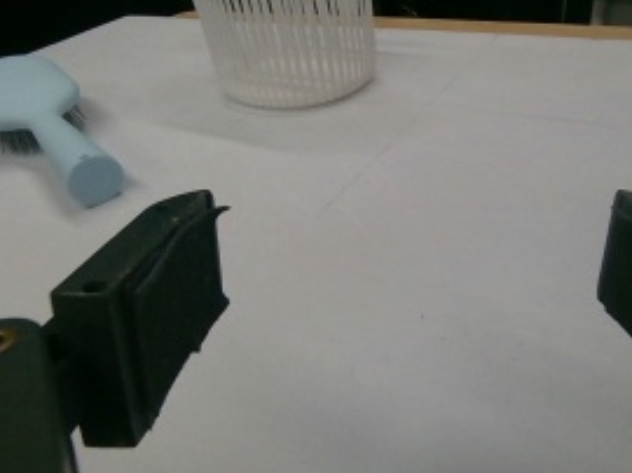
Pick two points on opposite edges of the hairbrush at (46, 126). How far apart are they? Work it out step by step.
True span ≈ 6.0 cm
Opposite edges: (21, 152), (79, 94)
Span in pixels = sqrt((79 - 21)^2 + (152 - 94)^2) = 82 px
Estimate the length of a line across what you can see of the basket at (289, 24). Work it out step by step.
True span ≈ 11.8 cm
Opposite edges: (201, 22), (372, 9)
Span in pixels = sqrt((372 - 201)^2 + (22 - 9)^2) = 171 px
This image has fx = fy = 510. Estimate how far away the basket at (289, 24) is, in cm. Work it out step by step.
Depth = focal length * true span / span in pixels = 510 * 11.8 / 171 = 35.2 cm
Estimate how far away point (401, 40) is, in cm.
46.5
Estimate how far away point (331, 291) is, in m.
0.210
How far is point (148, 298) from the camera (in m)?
0.070
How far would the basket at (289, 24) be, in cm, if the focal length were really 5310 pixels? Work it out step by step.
Depth = focal length * true span / span in pixels = 5310 * 11.8 / 171 = 366.4 cm
